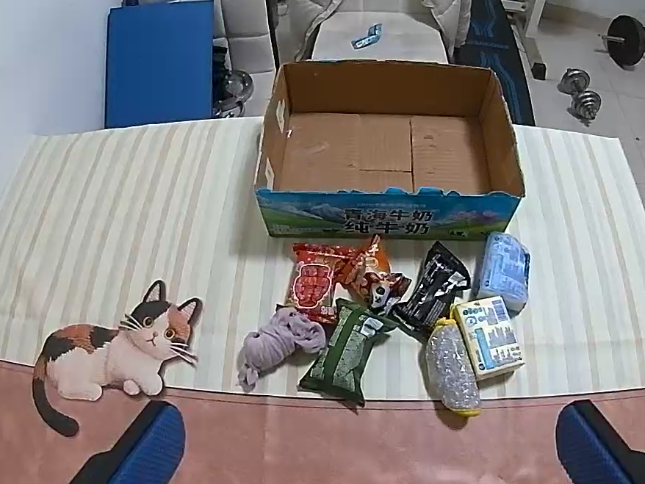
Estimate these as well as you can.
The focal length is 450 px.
If the robot clears objects from right to left in the image, which does it pick first, the green pack at (349, 353) or the printed cat?
the green pack

Is a leftward move in the image the correct choice for getting from the printed cat to the blue tissue pack at (503, 269)?
no

Want the silvery sponge closer to the image centre? Push it from which side, left or right?
right

If this image were displayed normally, would the black pouch show up on the left or right half?
right

